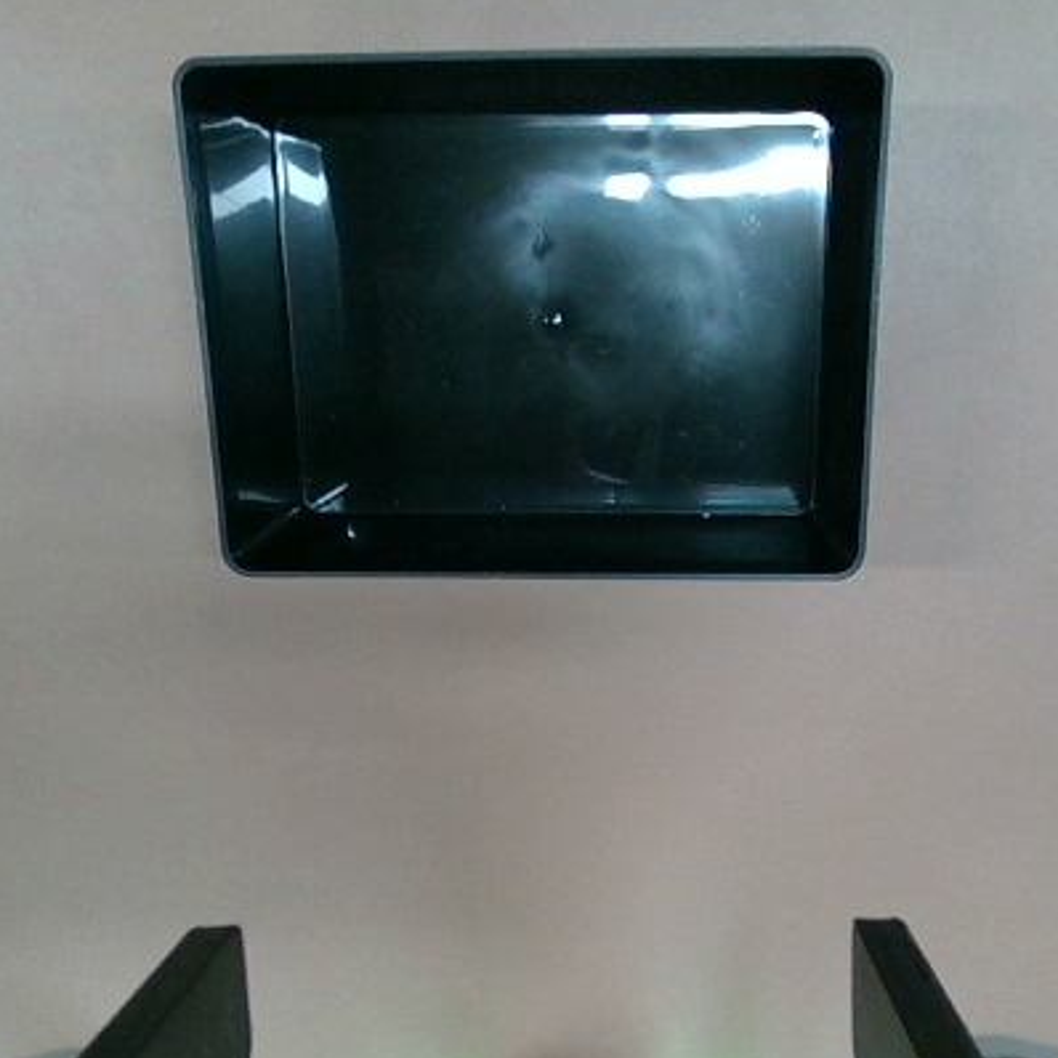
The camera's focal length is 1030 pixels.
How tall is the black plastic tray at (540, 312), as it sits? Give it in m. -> Its top is 0.08 meters up.
